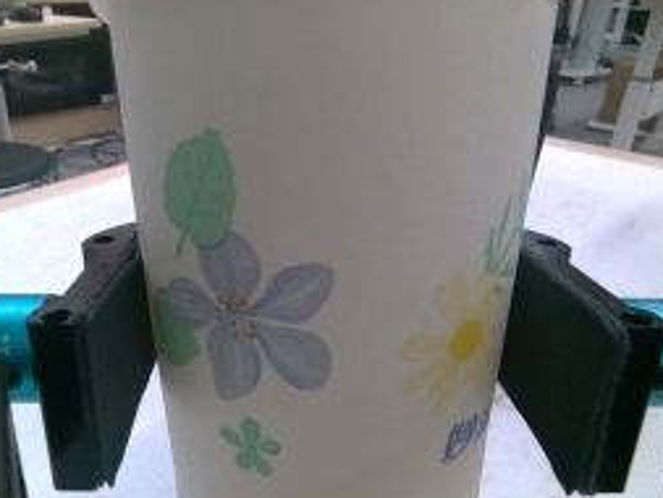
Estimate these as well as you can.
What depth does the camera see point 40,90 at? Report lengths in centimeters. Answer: Seen from the camera, point 40,90 lies at a depth of 238.8cm.
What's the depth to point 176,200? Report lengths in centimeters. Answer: Point 176,200 is at a depth of 7.5cm.
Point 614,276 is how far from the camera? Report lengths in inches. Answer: From the viewpoint of this photo, point 614,276 is 13.8in away.
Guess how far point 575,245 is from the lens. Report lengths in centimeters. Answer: Point 575,245 is at a depth of 38.6cm.
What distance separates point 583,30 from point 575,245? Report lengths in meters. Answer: From point 583,30 to point 575,245 it is 4.763m.
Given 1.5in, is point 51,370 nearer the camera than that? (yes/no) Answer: No
